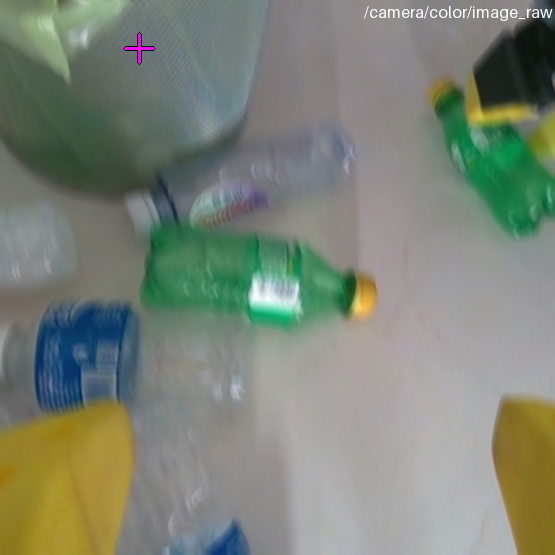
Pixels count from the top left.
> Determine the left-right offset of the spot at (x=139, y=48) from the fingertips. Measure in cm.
9.5 to the left
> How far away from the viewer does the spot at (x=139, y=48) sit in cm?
30.0
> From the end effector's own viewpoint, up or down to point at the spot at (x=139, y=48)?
up
